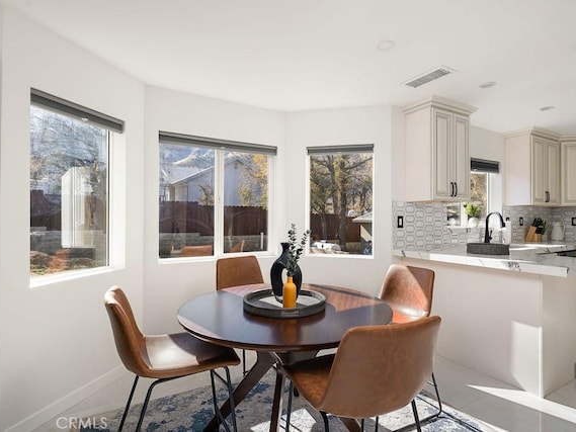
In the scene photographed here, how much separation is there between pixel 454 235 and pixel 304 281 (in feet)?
6.30

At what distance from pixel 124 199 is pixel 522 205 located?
5011mm

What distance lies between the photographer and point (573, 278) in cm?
260

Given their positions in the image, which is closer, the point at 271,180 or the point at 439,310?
the point at 439,310

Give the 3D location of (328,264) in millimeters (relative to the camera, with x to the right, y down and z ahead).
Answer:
(436, 521, 3563)

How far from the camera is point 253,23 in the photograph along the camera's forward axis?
6.66ft

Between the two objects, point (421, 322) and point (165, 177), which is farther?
point (165, 177)

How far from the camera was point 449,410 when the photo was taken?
7.10 ft

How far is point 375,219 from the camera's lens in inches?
138

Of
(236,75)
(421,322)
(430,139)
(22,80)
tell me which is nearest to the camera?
(421,322)

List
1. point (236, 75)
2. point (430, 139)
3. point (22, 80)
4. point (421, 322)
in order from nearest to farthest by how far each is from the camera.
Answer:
1. point (421, 322)
2. point (22, 80)
3. point (236, 75)
4. point (430, 139)

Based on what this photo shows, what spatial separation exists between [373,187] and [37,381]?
315 cm

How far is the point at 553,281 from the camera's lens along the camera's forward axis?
7.95 feet

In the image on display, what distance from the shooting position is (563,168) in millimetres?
4664

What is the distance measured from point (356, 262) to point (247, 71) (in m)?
2.12

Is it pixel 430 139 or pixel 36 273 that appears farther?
pixel 430 139

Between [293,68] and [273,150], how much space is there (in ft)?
3.77

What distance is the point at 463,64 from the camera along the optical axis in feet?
8.28

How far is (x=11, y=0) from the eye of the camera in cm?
185

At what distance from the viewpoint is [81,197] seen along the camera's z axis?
253 centimetres

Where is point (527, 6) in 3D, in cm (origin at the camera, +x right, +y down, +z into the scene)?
(132, -116, 182)

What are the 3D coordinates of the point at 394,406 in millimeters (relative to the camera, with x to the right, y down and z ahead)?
(430, 770, 1340)

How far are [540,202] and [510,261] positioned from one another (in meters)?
2.65
